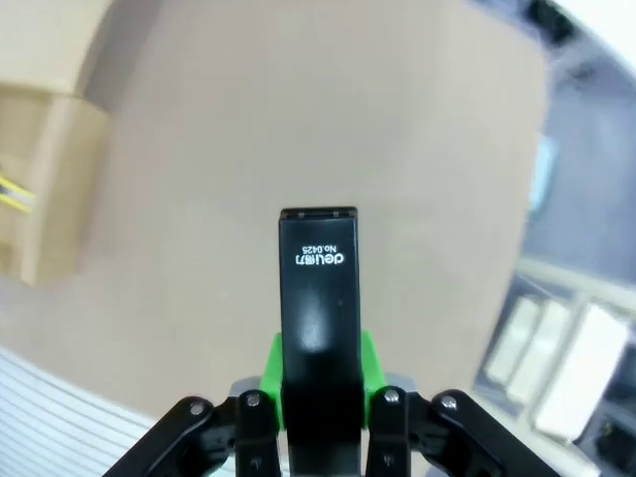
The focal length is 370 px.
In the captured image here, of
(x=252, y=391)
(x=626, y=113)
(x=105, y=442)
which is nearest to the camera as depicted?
(x=252, y=391)

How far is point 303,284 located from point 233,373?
304 mm

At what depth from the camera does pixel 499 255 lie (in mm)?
408

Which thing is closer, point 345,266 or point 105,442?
point 345,266

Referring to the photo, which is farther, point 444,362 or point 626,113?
point 626,113

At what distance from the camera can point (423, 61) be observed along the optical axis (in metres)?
0.383

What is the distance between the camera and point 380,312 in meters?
0.395

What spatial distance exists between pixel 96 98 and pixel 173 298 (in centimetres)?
24.2

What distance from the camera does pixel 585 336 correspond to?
27.05 inches

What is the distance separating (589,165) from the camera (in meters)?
1.332

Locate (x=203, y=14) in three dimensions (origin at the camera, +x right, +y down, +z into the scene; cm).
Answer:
(-12.7, -25.0, 35.4)

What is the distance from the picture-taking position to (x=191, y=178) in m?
0.366

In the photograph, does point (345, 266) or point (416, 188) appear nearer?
point (345, 266)

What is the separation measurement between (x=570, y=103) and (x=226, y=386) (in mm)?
1700

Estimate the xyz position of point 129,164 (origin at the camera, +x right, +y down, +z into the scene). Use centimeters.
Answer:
(-19.9, -7.9, 35.8)

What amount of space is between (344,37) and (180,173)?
230 millimetres

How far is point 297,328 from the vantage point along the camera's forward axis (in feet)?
0.391

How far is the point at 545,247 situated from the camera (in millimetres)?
1322

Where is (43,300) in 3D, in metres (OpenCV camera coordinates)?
(-0.323, 0.071, 0.354)

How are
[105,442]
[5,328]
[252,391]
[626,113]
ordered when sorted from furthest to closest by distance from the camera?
[626,113], [105,442], [5,328], [252,391]

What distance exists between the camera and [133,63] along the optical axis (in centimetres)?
35.0

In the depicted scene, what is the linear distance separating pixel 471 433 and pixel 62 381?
1.598 ft

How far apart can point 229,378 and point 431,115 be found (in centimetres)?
36.4
